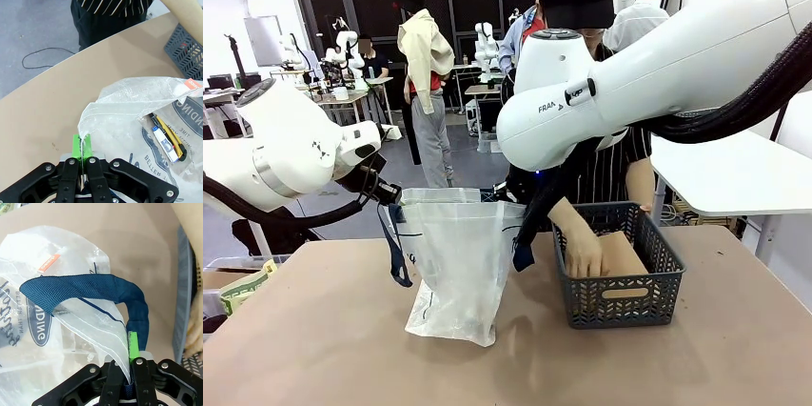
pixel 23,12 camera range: 1.48m
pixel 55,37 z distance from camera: 1.42m
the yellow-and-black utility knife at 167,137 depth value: 0.29m
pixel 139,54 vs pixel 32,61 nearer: pixel 139,54
